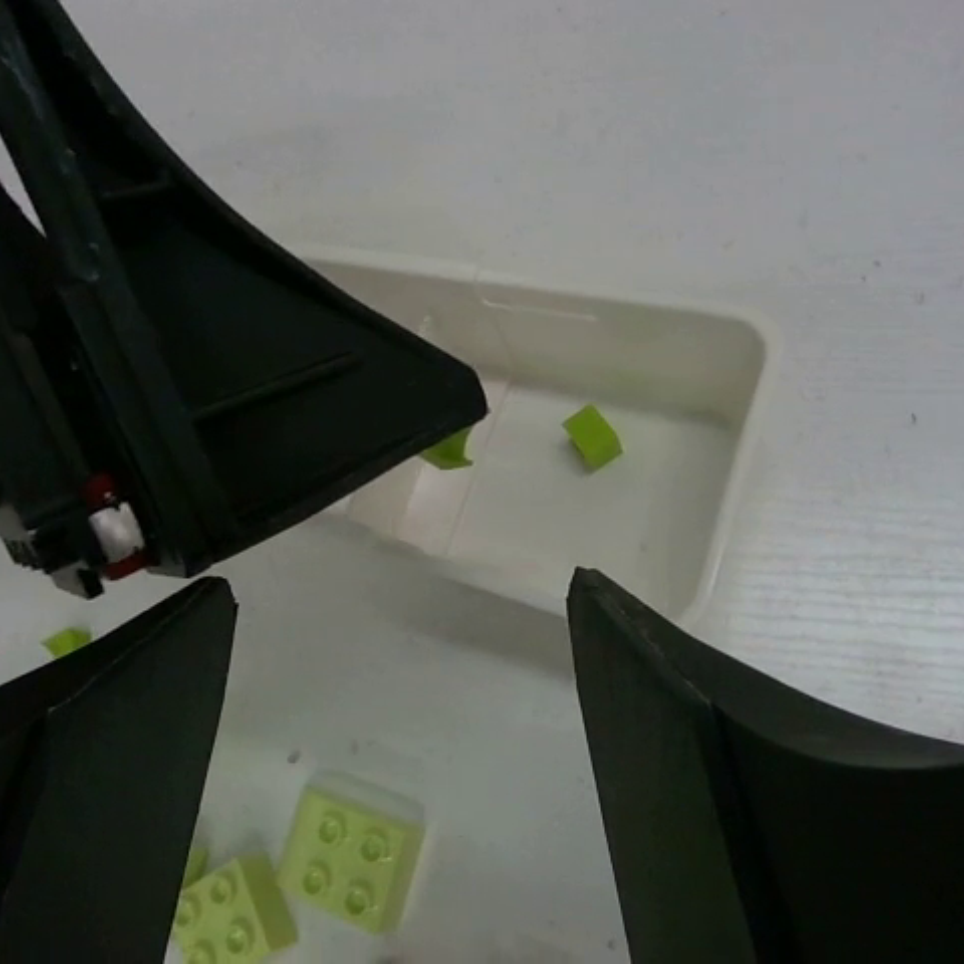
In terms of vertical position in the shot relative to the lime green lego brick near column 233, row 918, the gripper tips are further up.
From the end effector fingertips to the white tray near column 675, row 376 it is 0.150 m.
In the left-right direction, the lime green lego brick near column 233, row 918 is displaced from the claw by 0.058 m left.
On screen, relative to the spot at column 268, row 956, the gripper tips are higher.
